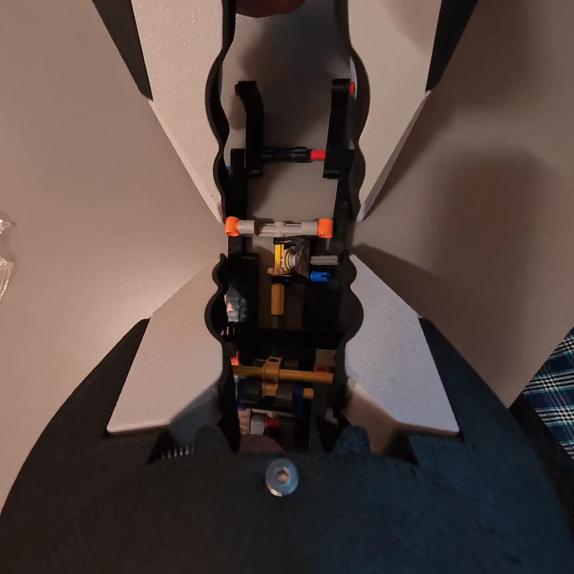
<question>Give me the range from the camera to pixel [155, 195]. In millimetres, please.</question>
<answer>Somewhere near 157 mm.</answer>
<question>How long would a straight line from pixel [462, 256] to pixel [488, 198] be in millimetres?</question>
<answer>I'd say 33 mm.</answer>
<question>Estimate the extra distance from the camera to pixel [109, 150] compared with pixel [167, 496]. In millimetres, please.</question>
<answer>That's about 110 mm.</answer>
<question>the depth at pixel [488, 198] in millimetres?</question>
<answer>The camera is 147 mm from pixel [488, 198].</answer>
<question>Could you check which is nearer to the camera, pixel [398, 185] or pixel [209, 385]?</question>
<answer>It's pixel [209, 385].</answer>
<question>Work out how far pixel [209, 385] is from pixel [398, 185]. In millimetres, please.</question>
<answer>Estimated: 139 mm.</answer>
<question>What depth would a depth sensor at the camera report for pixel [462, 256] in millimetres?</question>
<answer>Roughly 149 mm.</answer>
